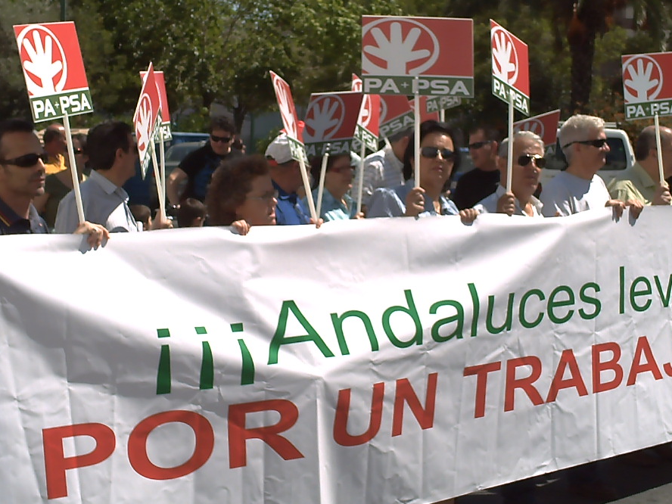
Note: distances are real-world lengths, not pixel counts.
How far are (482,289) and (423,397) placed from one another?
0.57m

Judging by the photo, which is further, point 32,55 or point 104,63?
point 104,63

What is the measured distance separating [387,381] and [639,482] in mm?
2144

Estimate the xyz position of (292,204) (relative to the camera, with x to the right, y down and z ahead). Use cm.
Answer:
(-22, -24, 618)

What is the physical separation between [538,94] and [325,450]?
39599 mm

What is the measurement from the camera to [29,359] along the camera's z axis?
3.95m

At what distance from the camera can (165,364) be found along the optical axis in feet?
13.9

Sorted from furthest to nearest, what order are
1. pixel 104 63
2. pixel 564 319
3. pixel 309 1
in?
pixel 309 1, pixel 104 63, pixel 564 319

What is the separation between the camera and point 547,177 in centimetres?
1589

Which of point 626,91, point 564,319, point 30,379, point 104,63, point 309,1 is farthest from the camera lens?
point 309,1

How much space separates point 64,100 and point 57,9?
38.0 meters

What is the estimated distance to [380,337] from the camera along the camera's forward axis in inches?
191

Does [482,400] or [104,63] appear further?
[104,63]

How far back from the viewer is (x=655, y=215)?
6192mm

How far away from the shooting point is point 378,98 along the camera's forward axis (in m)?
8.39

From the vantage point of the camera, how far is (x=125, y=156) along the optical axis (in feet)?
17.9

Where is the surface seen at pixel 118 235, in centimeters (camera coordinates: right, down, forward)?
(-74, -6, 421)

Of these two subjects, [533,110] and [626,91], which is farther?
[533,110]

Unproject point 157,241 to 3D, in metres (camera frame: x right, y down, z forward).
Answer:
(-0.62, -0.04, 4.30)

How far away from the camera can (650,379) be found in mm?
6071

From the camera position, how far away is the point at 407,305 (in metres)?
4.99

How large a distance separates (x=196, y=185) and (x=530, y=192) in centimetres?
322

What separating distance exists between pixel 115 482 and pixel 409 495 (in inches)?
52.7
